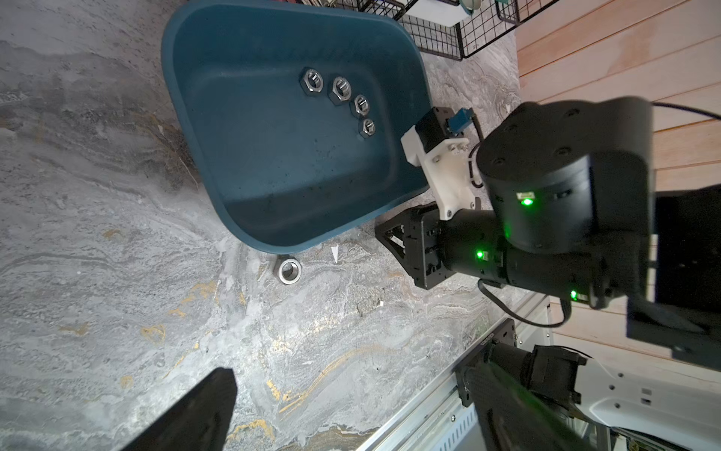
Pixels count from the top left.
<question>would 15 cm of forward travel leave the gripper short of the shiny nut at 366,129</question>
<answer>yes</answer>
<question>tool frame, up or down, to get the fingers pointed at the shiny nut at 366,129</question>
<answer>up</answer>
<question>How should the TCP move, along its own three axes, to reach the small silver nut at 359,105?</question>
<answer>0.6 cm right / 7.7 cm up / 26.1 cm forward</answer>
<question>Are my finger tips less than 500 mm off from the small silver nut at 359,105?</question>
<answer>yes</answer>
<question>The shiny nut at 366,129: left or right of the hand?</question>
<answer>right</answer>
